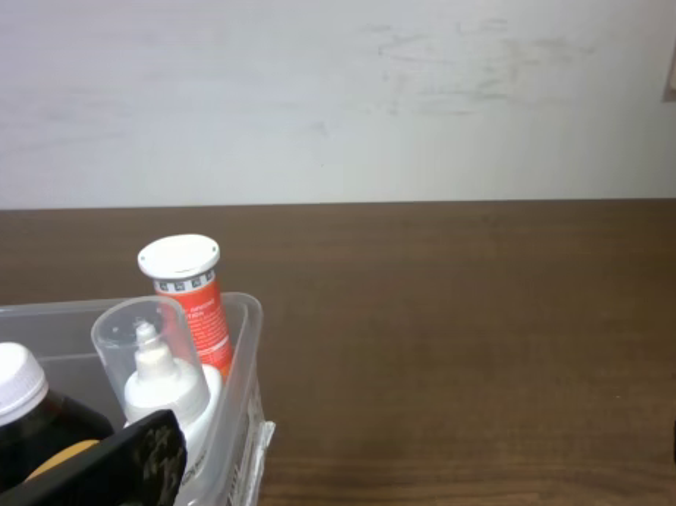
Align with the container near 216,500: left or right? Left
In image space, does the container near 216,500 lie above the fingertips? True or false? False
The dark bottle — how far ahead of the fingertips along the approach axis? 78 mm
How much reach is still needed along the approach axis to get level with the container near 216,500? 50 mm
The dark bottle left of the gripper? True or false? True
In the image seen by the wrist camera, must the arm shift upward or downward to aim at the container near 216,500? Down
